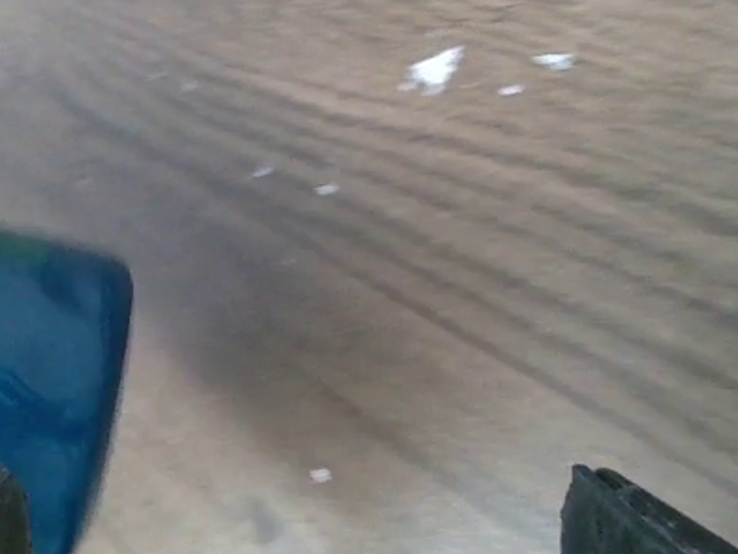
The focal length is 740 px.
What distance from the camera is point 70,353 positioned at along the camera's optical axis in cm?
15.9

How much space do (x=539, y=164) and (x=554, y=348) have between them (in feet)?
0.19

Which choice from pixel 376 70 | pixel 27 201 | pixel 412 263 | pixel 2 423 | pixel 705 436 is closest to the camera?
pixel 2 423

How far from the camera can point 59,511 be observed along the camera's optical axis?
154 mm

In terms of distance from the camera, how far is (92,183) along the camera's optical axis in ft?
1.12

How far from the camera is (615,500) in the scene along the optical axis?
0.09 metres

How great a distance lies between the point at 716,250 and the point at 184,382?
7.42 inches

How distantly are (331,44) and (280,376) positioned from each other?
0.439 ft

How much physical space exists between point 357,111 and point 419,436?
122 millimetres

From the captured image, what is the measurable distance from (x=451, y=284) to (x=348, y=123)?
3.10 inches

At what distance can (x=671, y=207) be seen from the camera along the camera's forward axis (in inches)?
8.53

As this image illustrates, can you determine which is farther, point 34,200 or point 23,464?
point 34,200

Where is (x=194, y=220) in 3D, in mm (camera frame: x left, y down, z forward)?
(74, -24, 303)

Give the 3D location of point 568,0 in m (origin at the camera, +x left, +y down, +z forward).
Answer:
(-0.066, -0.092, 0.247)

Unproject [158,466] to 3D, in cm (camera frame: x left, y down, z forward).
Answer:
(8.2, 7.4, 28.0)

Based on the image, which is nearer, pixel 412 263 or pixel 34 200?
pixel 412 263

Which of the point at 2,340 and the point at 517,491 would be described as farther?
the point at 517,491

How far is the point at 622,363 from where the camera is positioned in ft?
0.70

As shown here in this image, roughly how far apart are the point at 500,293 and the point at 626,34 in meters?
0.09

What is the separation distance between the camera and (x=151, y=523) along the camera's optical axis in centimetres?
27.5

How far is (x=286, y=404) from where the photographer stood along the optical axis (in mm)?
260

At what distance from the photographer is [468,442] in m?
0.23

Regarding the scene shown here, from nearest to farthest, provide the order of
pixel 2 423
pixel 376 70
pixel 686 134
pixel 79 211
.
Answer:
pixel 2 423 < pixel 686 134 < pixel 376 70 < pixel 79 211
